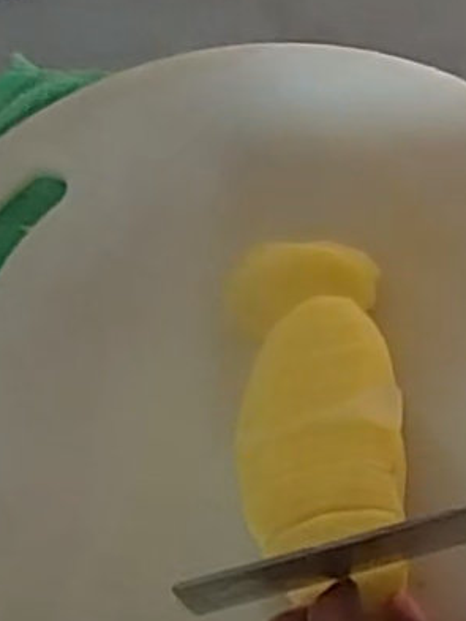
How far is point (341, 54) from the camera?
0.478 meters

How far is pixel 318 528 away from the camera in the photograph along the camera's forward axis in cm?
36.6

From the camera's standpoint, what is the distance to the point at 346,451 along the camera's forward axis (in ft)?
1.239

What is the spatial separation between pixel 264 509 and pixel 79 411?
98mm

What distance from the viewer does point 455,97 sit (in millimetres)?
471

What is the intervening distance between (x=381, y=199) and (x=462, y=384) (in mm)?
94

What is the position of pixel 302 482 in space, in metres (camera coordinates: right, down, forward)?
(0.027, 0.065, 0.374)

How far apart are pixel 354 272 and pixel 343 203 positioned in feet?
0.120

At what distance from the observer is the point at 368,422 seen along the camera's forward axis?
384mm

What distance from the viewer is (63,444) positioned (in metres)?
0.420

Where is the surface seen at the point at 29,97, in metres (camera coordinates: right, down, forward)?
(-0.101, -0.106, 0.479)

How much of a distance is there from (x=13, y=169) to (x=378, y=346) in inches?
7.58

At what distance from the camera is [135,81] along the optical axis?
471 mm

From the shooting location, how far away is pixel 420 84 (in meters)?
0.472

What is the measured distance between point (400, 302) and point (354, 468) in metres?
0.087

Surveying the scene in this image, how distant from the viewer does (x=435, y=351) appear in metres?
0.421

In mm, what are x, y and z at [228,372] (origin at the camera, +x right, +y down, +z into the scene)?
(-2, 27, 429)

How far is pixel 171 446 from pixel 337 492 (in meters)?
0.083
